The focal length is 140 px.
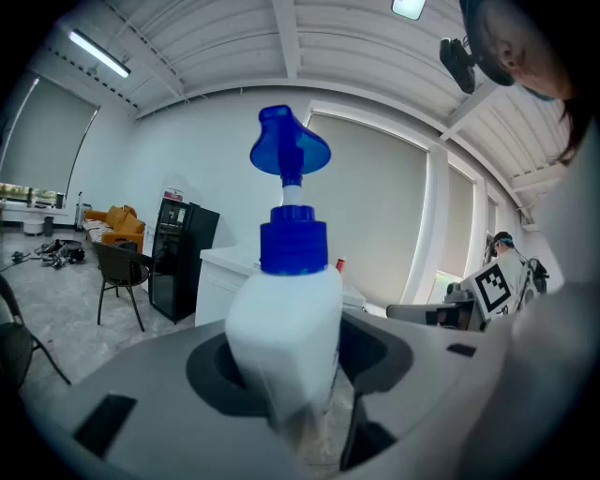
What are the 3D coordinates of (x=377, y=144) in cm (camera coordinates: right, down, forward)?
(92.3, -113.8, 136.6)

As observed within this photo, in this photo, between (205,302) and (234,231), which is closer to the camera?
(205,302)

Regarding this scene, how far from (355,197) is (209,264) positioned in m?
1.418

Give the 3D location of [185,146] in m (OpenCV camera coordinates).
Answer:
(-1.475, -1.218, 1.332)

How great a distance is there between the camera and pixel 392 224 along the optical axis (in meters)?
1.356

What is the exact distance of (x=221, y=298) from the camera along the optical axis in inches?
30.76

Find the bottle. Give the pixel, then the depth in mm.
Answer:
[286, 323], 57 mm

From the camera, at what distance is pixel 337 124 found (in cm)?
139.4

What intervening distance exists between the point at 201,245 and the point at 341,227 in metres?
1.331

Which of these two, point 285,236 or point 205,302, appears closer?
point 285,236

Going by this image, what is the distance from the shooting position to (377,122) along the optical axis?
1321 mm

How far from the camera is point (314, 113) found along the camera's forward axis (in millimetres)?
1412

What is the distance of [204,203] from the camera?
1.291 meters

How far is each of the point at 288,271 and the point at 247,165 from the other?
4.962 feet

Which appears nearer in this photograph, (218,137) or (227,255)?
(227,255)

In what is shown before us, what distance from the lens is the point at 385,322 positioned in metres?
0.070

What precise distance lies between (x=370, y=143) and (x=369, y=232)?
41.58 inches

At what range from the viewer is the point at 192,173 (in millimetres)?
1311
